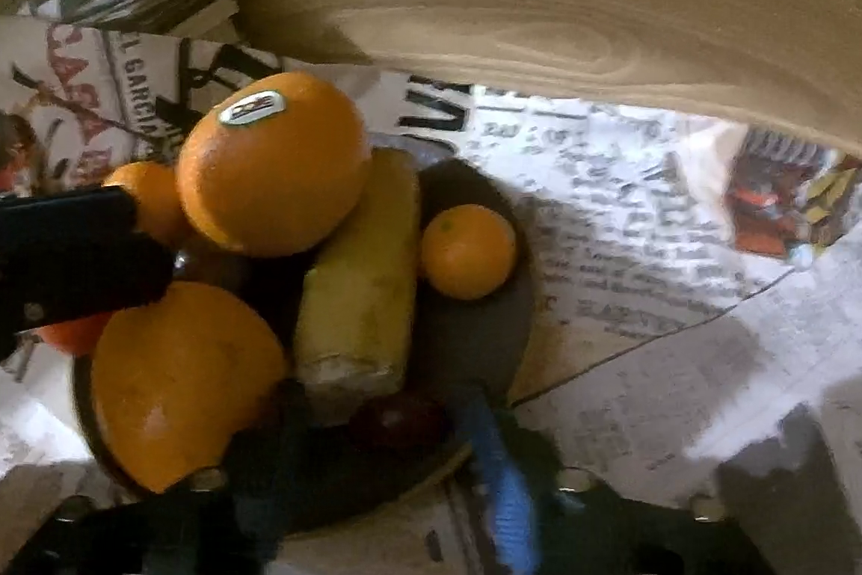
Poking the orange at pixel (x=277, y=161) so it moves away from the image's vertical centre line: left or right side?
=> right
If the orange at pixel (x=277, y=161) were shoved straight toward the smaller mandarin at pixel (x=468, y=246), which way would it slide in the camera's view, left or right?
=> right
